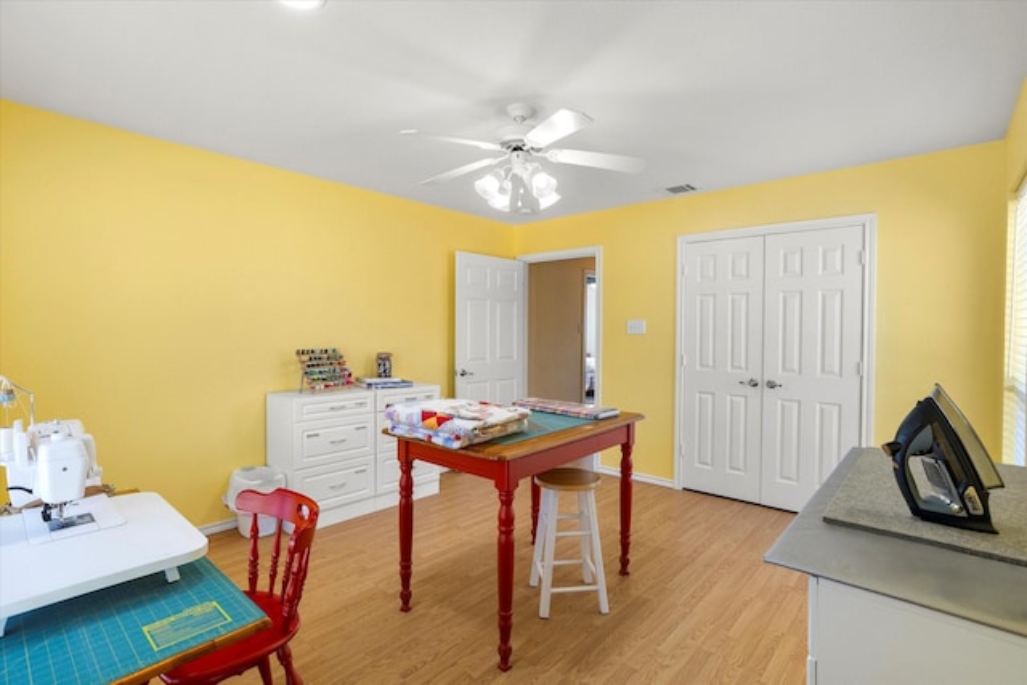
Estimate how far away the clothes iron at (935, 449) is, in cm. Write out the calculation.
Opposite edges: (918, 401), (995, 534)
Physical span parallel to the image plane ≈ 36.4 cm
Span in pixels = √((995 - 918)² + (534 - 401)²) = 154 px
Focal length ≈ 510 px
Distance from the camera = focal length × physical span / span in pixels = 510 × 36.4 / 154 = 120.5 cm
